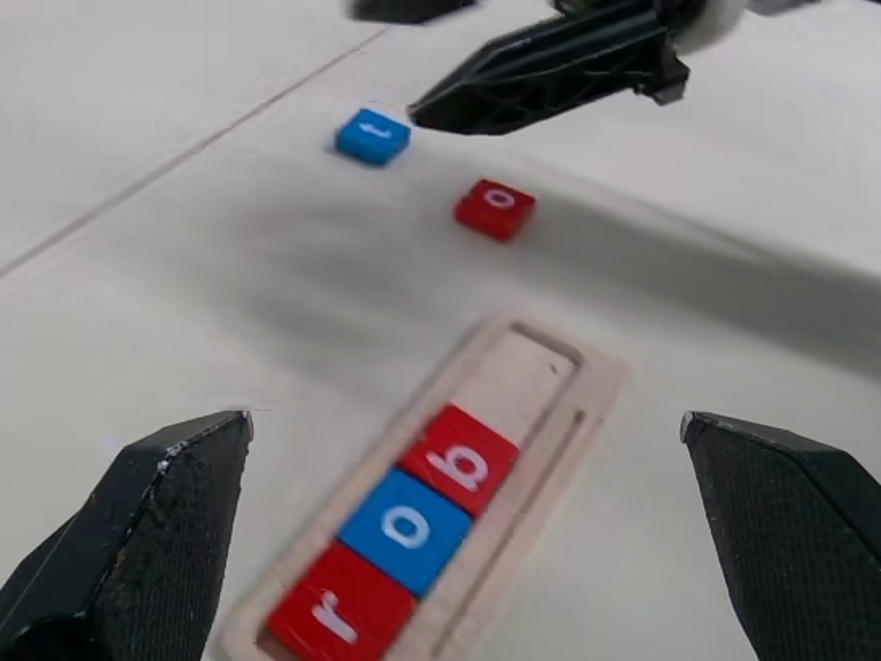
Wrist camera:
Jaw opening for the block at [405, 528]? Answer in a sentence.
The width of the block at [405, 528] is 3.1 cm.

